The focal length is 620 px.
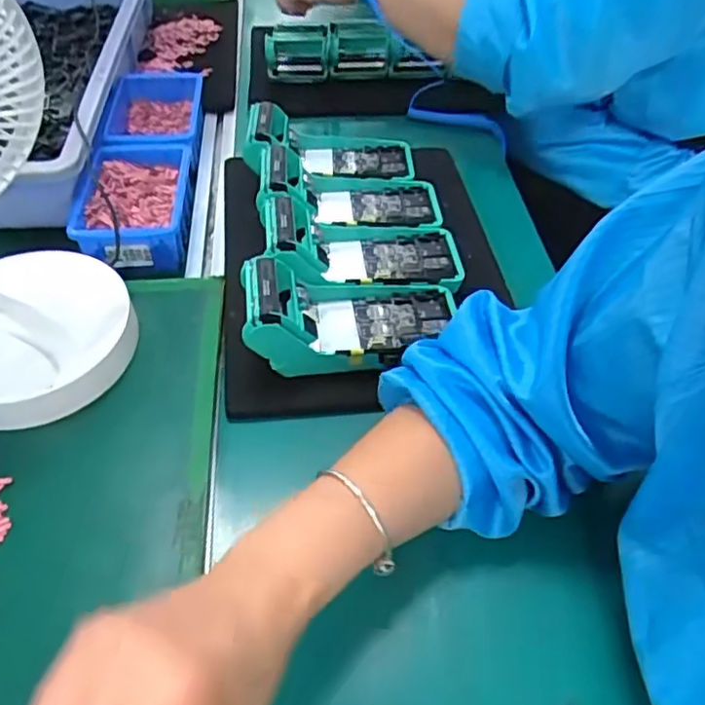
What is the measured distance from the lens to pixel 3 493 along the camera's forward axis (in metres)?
0.390

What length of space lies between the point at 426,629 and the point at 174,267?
38.0 centimetres

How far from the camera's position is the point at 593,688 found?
35.2cm

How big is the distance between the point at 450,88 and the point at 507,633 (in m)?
0.637

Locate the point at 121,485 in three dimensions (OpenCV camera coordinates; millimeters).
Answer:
(-157, 90, 407)

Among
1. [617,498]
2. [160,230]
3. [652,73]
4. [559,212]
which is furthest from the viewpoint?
[559,212]

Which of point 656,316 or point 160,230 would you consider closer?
point 656,316

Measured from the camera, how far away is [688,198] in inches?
12.47

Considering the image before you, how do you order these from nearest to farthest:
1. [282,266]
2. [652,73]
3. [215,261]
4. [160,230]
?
1. [282,266]
2. [160,230]
3. [215,261]
4. [652,73]

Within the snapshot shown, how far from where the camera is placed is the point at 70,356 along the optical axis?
0.464 meters

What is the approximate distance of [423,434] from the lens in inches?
14.31

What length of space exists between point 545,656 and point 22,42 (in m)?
0.473

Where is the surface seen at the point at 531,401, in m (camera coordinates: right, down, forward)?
(0.098, 0.027, 0.345)

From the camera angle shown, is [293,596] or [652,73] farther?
[652,73]

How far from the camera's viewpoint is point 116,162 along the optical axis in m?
0.605

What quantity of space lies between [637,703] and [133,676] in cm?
28.0

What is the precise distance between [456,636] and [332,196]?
0.422 metres

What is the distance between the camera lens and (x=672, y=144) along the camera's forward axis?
2.831ft

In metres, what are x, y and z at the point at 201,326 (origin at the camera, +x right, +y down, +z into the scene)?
(-0.124, -0.021, 0.497)

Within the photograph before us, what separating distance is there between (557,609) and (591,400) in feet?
0.449

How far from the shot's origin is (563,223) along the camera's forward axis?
2.827 ft

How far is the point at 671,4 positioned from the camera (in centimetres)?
63.5

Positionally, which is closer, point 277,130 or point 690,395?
point 690,395
